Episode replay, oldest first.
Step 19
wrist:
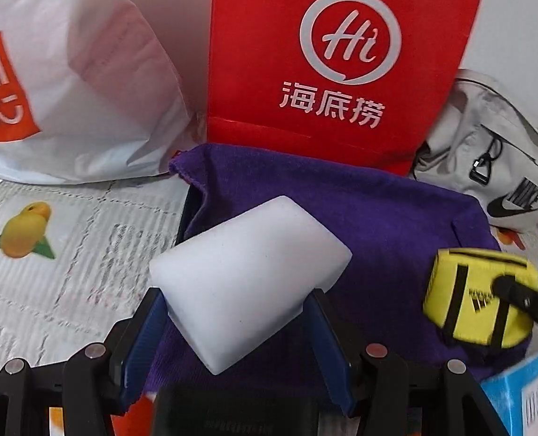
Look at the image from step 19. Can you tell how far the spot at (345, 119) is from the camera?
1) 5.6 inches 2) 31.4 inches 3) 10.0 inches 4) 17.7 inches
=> 3) 10.0 inches
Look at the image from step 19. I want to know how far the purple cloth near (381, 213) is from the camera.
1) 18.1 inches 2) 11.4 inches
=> 2) 11.4 inches
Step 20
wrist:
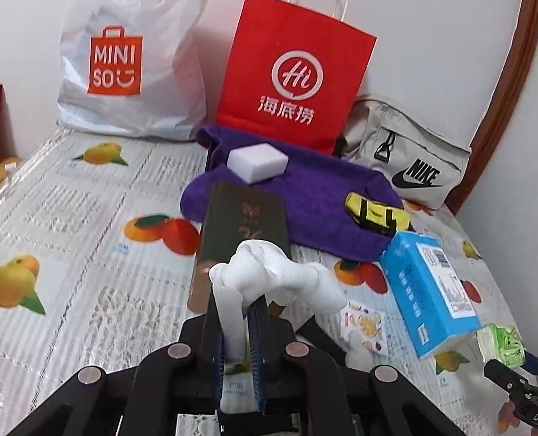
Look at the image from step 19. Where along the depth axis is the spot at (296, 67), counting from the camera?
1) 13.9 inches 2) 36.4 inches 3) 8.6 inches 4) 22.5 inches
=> 3) 8.6 inches
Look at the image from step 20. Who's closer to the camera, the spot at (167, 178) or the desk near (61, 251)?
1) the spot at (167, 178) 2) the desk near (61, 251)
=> 2) the desk near (61, 251)
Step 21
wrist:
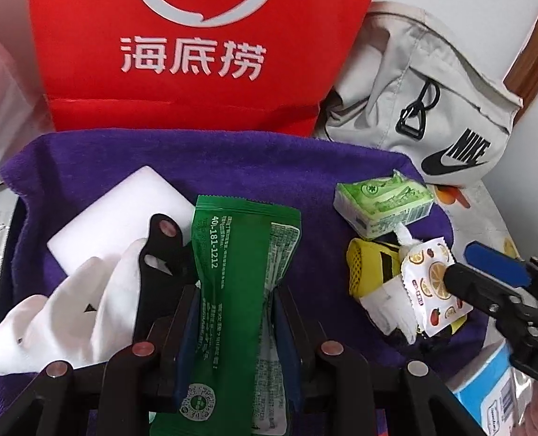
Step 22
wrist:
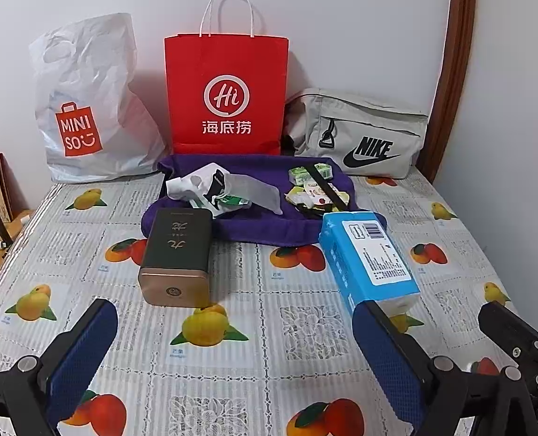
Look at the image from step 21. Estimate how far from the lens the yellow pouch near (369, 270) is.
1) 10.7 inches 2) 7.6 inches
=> 2) 7.6 inches
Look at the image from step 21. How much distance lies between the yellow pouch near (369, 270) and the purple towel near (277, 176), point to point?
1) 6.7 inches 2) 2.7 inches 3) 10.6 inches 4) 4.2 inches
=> 4) 4.2 inches
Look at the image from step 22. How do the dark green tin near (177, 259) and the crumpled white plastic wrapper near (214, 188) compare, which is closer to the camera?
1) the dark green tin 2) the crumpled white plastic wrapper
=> 1) the dark green tin
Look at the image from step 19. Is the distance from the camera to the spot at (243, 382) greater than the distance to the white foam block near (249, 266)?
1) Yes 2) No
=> 1) Yes
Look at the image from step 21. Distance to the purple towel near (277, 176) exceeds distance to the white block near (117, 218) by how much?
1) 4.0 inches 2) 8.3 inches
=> 1) 4.0 inches
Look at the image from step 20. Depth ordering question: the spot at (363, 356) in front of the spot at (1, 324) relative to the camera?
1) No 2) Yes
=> 1) No
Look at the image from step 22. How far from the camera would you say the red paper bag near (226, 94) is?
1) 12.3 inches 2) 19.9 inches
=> 2) 19.9 inches
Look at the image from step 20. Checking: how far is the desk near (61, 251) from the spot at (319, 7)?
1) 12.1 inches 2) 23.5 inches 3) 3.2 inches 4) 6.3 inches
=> 2) 23.5 inches
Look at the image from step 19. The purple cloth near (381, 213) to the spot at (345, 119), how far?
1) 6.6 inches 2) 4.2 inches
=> 2) 4.2 inches
